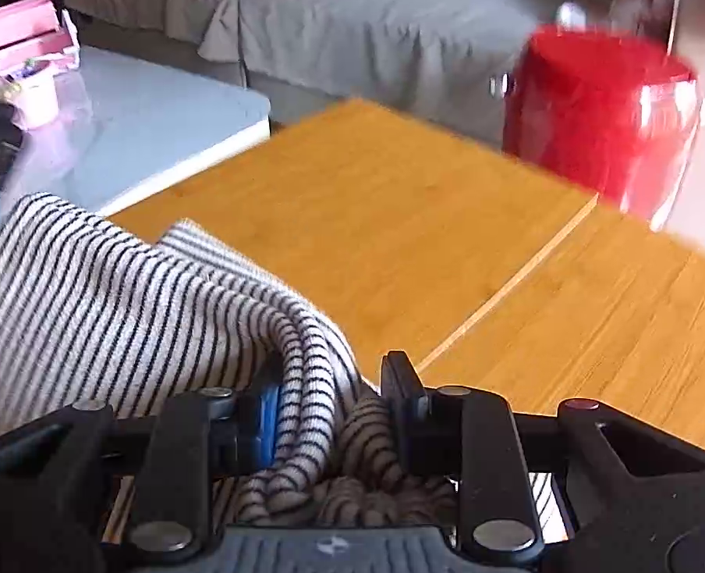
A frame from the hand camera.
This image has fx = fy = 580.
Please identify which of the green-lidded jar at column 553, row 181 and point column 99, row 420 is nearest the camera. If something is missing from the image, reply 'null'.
null
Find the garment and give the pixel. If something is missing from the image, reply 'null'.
column 108, row 300
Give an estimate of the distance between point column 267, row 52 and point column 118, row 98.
approx. 0.56 metres
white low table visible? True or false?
true
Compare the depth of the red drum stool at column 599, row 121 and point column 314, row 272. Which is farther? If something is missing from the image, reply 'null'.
the red drum stool at column 599, row 121
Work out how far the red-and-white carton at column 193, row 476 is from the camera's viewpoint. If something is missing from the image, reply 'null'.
null
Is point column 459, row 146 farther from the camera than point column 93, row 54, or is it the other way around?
point column 93, row 54
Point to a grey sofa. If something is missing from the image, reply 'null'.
column 365, row 12
